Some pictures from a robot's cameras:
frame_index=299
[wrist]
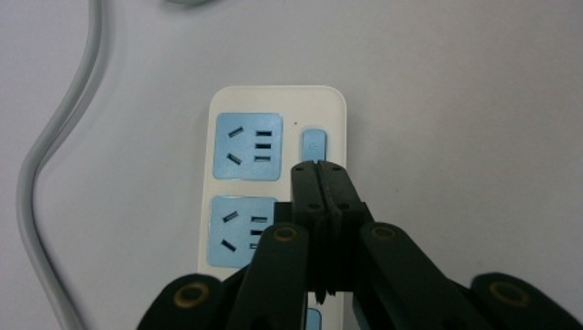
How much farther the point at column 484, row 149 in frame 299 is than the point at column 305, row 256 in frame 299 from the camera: 4.0 inches.
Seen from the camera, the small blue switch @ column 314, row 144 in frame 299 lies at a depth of 5.7 inches.
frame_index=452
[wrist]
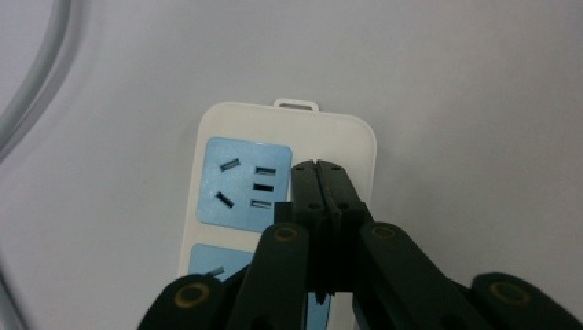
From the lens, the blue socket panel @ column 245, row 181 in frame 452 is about 4.5 inches away.
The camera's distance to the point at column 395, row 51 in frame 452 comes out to 5.6 inches.
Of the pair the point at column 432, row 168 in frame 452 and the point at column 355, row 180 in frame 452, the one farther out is the point at column 432, row 168 in frame 452.
